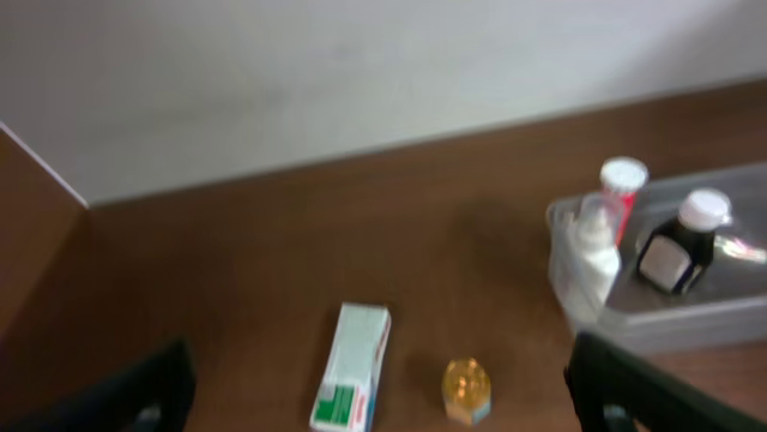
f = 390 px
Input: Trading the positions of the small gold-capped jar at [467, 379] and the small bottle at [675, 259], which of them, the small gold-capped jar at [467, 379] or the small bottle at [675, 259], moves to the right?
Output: the small gold-capped jar
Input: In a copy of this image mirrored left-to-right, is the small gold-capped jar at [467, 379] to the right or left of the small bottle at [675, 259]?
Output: right
